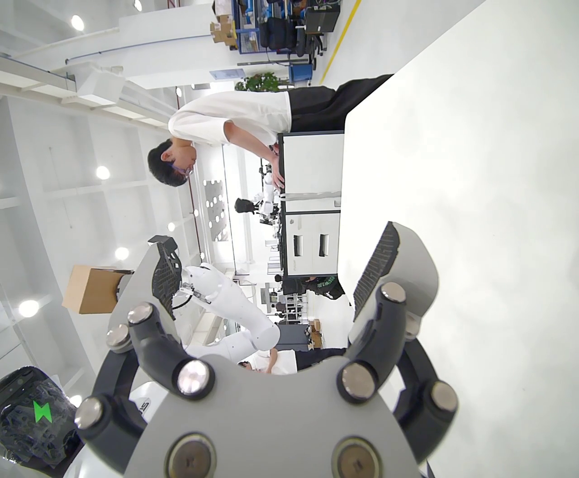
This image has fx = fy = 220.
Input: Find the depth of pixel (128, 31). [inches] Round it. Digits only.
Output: 177
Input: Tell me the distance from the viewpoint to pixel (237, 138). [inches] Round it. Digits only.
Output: 38
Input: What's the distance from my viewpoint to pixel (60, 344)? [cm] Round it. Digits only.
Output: 525
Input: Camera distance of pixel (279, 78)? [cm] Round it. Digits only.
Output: 557
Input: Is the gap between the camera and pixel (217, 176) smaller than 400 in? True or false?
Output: True.
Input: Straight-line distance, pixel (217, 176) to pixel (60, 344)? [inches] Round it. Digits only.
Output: 247
